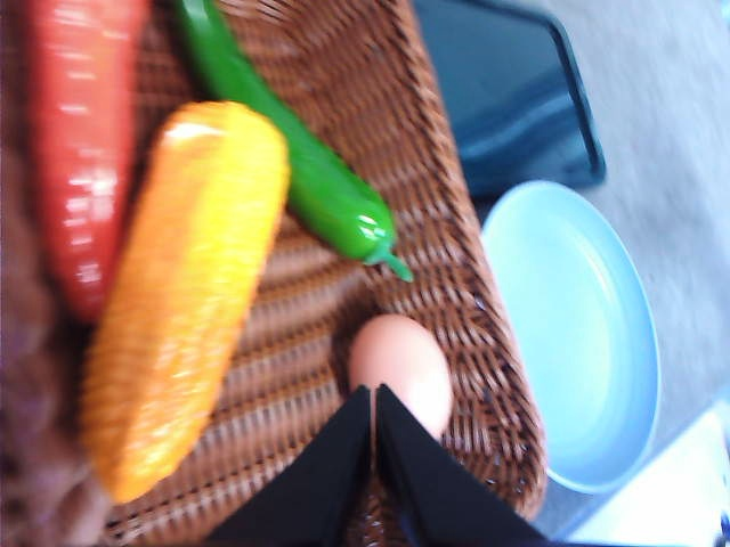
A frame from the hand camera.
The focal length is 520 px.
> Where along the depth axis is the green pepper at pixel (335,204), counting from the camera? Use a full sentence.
The distance between the camera and the green pepper at pixel (335,204) comes out to 0.224 meters.
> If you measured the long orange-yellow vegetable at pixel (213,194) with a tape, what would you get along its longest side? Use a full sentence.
In real life, the long orange-yellow vegetable at pixel (213,194) is about 0.137 meters long.
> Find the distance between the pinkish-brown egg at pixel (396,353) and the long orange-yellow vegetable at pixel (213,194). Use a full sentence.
In the real scene, the pinkish-brown egg at pixel (396,353) and the long orange-yellow vegetable at pixel (213,194) are separated by 0.100 meters, point to point.
